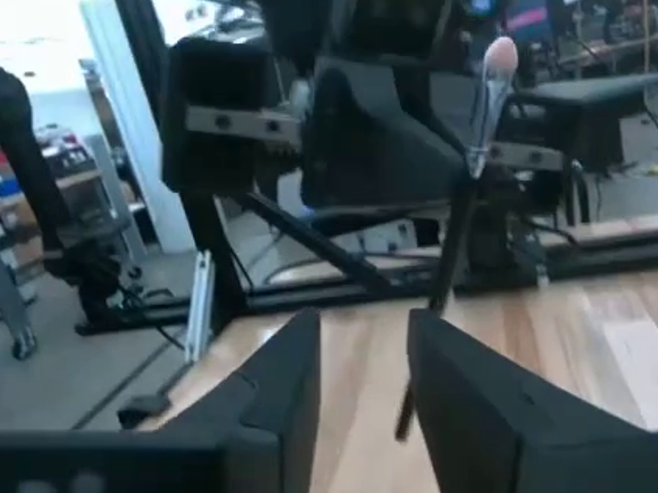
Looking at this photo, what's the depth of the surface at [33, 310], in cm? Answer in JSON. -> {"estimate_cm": 410.1}
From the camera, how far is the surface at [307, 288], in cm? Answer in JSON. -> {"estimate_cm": 71.6}
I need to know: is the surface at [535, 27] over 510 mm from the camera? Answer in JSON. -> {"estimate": true}
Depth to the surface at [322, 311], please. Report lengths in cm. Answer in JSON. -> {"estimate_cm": 67.3}
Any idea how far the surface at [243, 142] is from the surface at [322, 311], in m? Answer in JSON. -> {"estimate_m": 0.481}
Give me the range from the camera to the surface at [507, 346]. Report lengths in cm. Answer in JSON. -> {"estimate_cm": 48.7}
